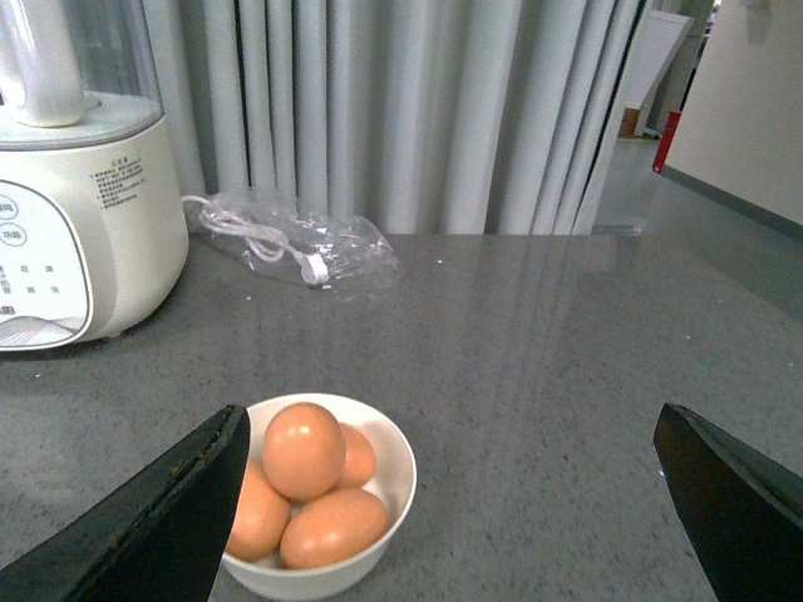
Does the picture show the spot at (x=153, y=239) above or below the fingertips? Above
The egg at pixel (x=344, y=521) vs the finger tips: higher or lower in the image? Lower
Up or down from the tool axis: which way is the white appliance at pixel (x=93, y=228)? Down
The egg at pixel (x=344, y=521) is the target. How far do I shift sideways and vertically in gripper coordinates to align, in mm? Left: 37 millimetres; down: 144 millimetres
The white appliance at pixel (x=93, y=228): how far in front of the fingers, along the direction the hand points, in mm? ~256 millimetres
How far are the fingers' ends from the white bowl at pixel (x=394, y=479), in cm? ~19.8 centimetres
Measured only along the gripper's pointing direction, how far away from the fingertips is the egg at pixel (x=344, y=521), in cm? ~8.3 centimetres
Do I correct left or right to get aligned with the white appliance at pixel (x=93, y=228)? Left
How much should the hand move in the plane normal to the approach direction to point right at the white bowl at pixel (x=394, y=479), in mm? Left: 13 millimetres; down: 157 millimetres
